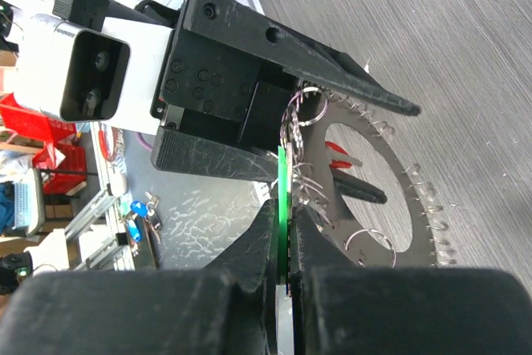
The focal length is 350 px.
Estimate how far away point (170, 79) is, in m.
0.173
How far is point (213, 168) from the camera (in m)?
0.184
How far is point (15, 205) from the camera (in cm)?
224.3
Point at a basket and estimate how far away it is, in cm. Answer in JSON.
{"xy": [60, 182], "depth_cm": 262.0}
